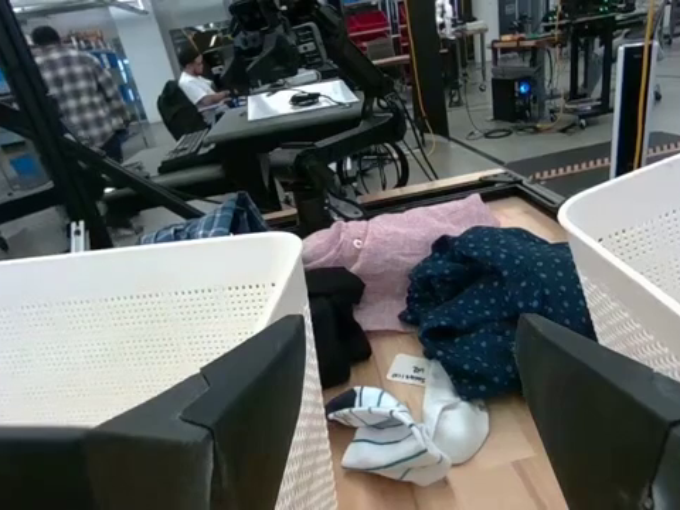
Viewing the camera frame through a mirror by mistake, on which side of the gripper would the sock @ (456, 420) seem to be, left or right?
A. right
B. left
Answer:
B.
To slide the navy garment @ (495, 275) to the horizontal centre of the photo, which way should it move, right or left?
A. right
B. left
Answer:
B.
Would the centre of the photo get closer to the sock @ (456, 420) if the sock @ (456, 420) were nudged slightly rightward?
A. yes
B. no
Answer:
B.
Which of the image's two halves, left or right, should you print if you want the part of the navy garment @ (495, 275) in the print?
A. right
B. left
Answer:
A.
